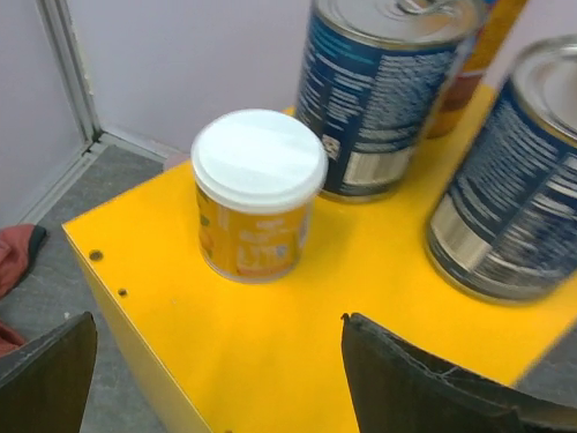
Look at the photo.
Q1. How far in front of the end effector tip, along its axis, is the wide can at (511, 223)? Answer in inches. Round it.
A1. 3 in ahead.

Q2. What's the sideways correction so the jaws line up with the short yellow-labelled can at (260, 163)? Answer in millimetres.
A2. 20 mm right or so.

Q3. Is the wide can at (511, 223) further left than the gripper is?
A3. No

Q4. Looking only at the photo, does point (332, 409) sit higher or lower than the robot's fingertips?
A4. In the photo, point (332, 409) appears lower than the robot's fingertips.

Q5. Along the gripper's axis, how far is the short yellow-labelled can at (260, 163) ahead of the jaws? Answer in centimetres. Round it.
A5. Estimated 10 cm.

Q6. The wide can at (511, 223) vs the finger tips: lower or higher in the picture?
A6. The wide can at (511, 223) is higher in the picture.

